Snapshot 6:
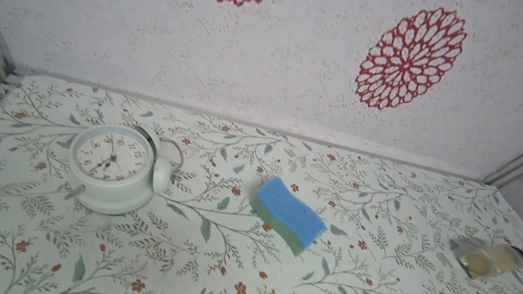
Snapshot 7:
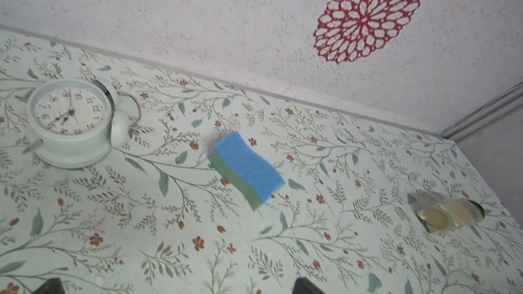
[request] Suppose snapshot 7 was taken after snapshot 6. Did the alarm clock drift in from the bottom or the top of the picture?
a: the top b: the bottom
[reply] b
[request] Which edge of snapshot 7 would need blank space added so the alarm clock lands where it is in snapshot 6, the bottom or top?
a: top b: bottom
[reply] a
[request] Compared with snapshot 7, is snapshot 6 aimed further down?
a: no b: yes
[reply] a
